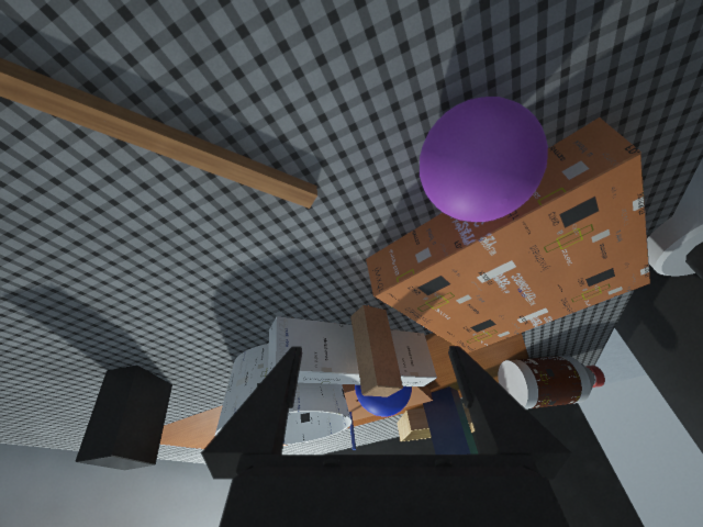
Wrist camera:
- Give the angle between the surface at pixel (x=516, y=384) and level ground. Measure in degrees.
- 90 degrees
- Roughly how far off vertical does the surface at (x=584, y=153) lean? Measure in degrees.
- 0 degrees
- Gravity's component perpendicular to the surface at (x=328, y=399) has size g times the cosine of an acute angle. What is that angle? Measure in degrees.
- 82 degrees
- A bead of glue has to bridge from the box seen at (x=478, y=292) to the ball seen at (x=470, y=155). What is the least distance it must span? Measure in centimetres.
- 1.8 cm
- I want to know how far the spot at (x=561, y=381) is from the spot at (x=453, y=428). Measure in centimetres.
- 17.2 cm
